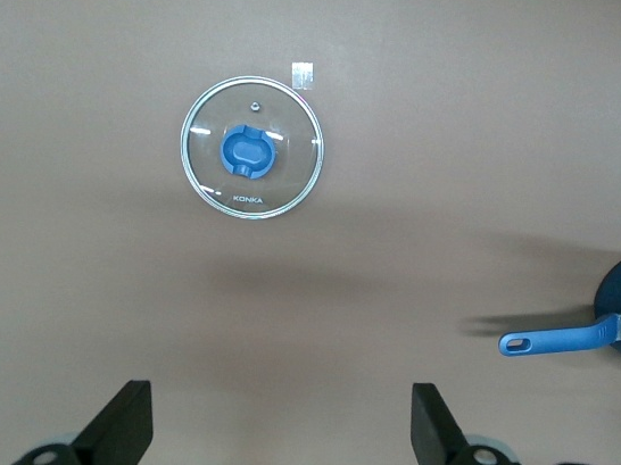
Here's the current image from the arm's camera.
Input: Taking the camera as the origin, where is the lid? Express it as x, y, z in centimeters along x forward, y left, z up.
Output: [48.2, 6.7, 8.1]
Input: Give the position of the small white tag in the camera frame (x forward, y left, z up), in centimeters.
Output: [52.4, 1.0, 17.6]
